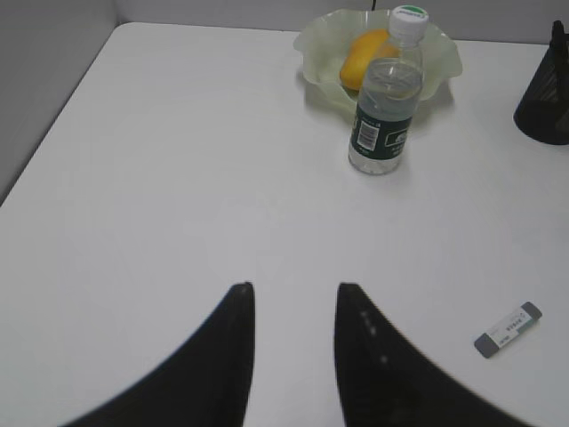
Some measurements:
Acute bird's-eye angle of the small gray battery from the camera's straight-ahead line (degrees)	56
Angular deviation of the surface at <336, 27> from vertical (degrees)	33
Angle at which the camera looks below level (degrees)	51
